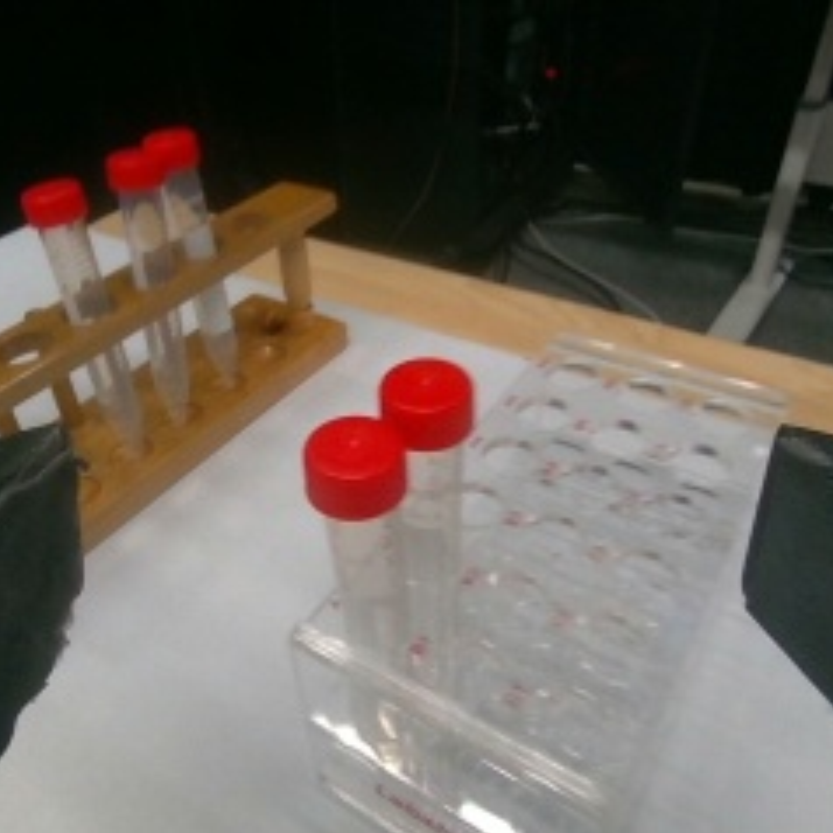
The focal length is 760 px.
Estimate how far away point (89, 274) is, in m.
0.280
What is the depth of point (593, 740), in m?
0.159
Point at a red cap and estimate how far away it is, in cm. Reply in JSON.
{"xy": [355, 446], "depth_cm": 15.0}
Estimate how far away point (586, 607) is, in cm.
18.7
